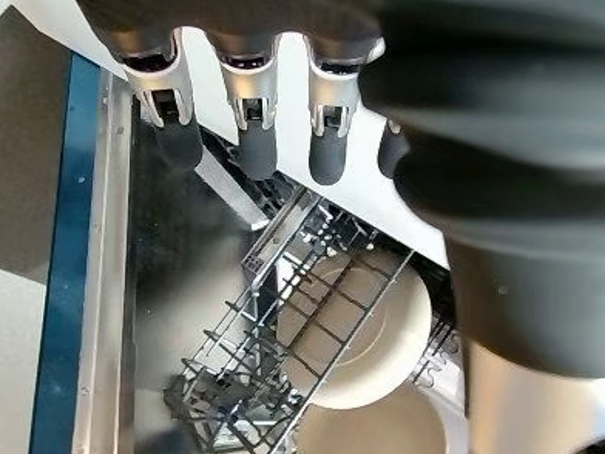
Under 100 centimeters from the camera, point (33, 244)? Yes
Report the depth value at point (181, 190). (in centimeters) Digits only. 65.0
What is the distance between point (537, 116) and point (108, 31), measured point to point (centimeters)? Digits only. 8.8
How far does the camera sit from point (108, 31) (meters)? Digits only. 0.105
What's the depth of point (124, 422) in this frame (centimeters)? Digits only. 41.7
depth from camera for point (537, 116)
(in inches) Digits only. 2.2
